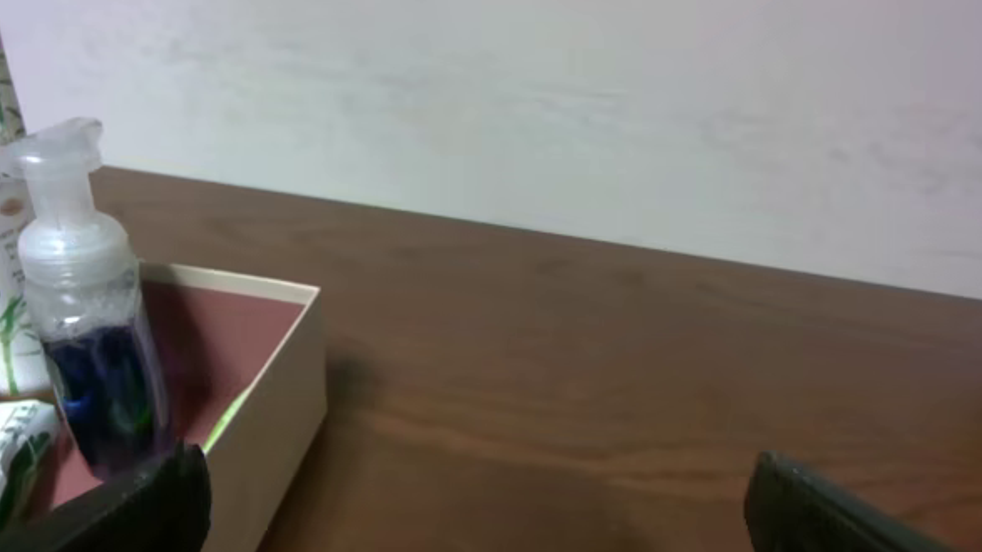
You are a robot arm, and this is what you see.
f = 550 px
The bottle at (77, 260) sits 228 millimeters from the gripper's fingertips.
